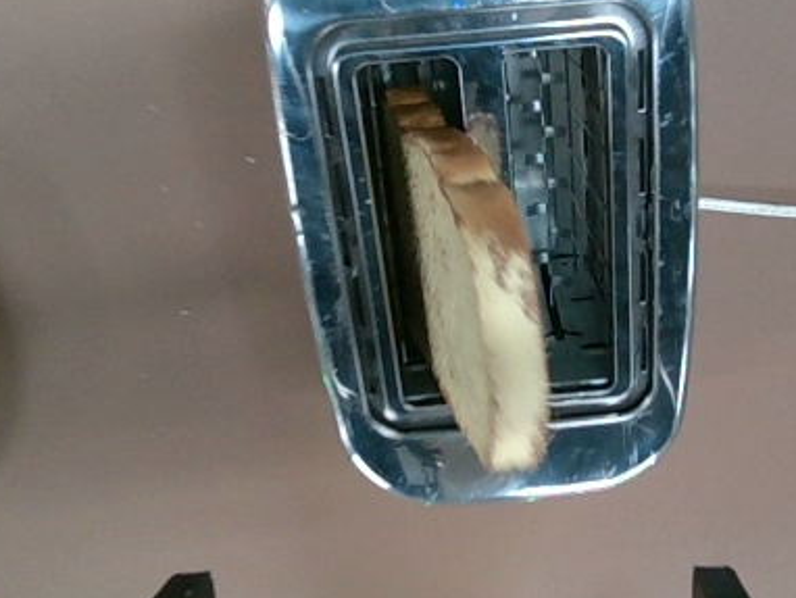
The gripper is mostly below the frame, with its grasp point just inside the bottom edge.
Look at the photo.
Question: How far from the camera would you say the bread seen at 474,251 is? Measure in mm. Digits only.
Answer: 195

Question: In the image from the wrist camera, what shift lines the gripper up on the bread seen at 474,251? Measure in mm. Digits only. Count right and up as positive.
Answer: (+3, +65)

